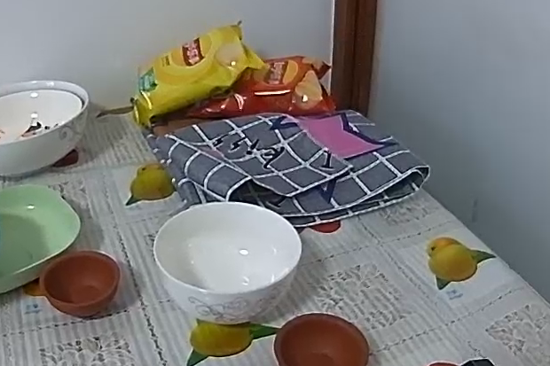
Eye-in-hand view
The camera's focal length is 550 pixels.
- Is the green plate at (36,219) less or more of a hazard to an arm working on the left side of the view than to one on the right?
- More
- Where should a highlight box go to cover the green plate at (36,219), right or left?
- Left
